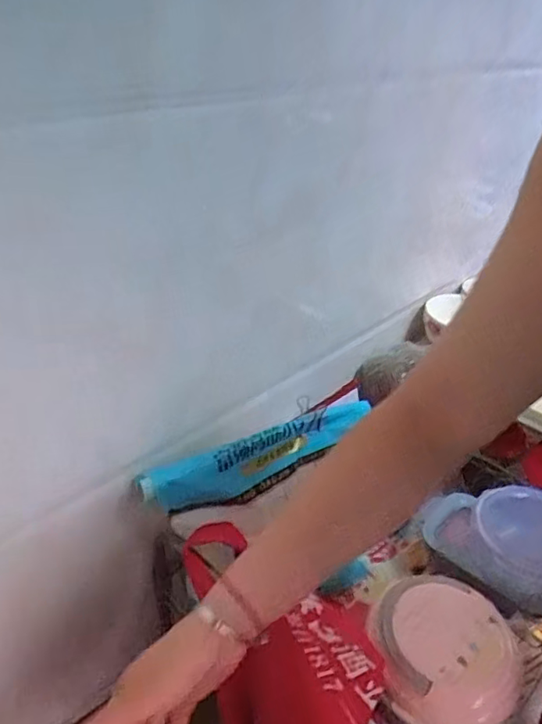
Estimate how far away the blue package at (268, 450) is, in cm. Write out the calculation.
Endpoints: (138, 490), (370, 409)
Real size: about 24.2 cm
Apparent size = sqrt((370 - 138)^2 + (490 - 409)^2) = 246 px
Focal length: about 560 px
Distance = focal length * real size / apparent size = 560 * 24.2 / 246 = 55.1 cm
